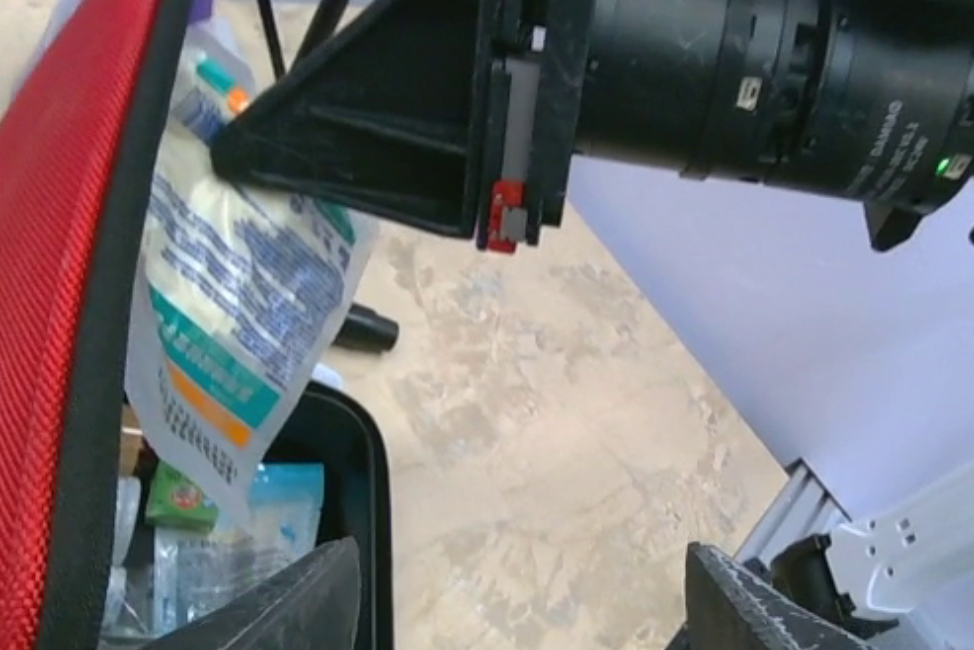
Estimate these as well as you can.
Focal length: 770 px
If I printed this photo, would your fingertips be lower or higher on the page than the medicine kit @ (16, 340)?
lower

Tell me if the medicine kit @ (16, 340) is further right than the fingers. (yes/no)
no

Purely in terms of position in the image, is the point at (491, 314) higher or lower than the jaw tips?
higher

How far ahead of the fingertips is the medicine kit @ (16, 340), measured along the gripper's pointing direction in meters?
0.016

